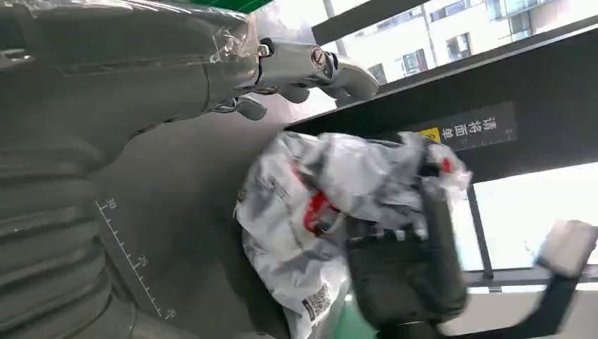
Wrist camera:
**Of the surface at (241, 180) and the surface at (372, 135), which lies nearer to the camera?**
the surface at (241, 180)

**How much distance separates the camera from the surface at (168, 316)? (in cm)**
about 19.4 centimeters

**Calculate the distance from the surface at (242, 179) to the surface at (168, 316). (in cm)**
about 13.5 centimeters

**How far away from the viewer does the surface at (551, 87) sit? (in cm)**
about 26.3 centimeters

